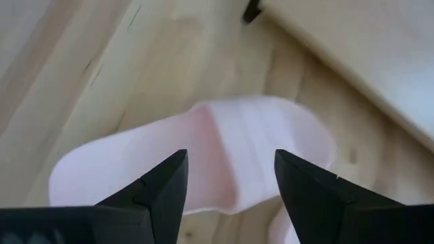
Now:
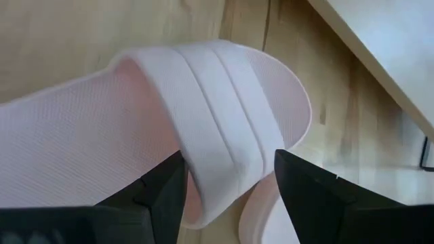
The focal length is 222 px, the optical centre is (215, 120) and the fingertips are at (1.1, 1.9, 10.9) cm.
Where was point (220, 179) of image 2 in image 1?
[254, 182]
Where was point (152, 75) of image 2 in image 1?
[216, 117]
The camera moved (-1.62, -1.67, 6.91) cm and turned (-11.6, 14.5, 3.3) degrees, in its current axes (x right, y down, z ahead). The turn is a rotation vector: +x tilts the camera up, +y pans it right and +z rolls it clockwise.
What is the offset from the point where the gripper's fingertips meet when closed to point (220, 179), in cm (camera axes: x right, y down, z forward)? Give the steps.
In image 1: (254, 182)
Lens distortion: small
Corrected for the turn = (254, 182) rotated by (11.6, -14.5, -3.3) degrees = (199, 134)
Shift in y = 134 - 179 = -45 px
Pixels from centre = 134 - 120 = 14 px
Depth = (focal length · move down - pixels from centre · move ahead) / shift = (222 · (-1.67) - 14 · 6.91) / (-45) = (-370.74 - 96.74) / (-45) = -467.48 / (-45) = 10.4 cm
Right of the camera = (x - centre x) · depth / focal length = (220 - 215) · 10.4 / 222 = 0.2 cm
Down from the camera = (y - centre y) · depth / focal length = (179 - 120) · 10.4 / 222 = 2.8 cm
Offset = (right, down, depth) - fingertips = (0.2, 2.8, 10.4) - (1.1, 1.9, 10.9) = (-0.9, 0.9, -0.5) cm
Would the fingertips close on that exact spot? yes
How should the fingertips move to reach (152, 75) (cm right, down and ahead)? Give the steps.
In image 1: (216, 117)
Lens distortion: small
Corrected for the turn = (216, 117) rotated by (11.6, -14.5, -3.3) degrees = (156, 72)
Shift in x = 156 - 152 = 4 px, too small to triangulate
Depth by eye ≈ 10.5 cm
Right of the camera = (x - centre x) · depth / focal length = (152 - 215) · 10.5 / 222 = -3.0 cm
Down from the camera = (y - centre y) · depth / focal length = (75 - 120) · 10.5 / 222 = -2.1 cm
Offset = (right, down, depth) - fingertips = (-3.0, -2.1, 10.5) - (1.1, 1.9, 10.9) = (-4.1, -4.0, -0.4) cm
Would the fingertips close on that exact spot? no
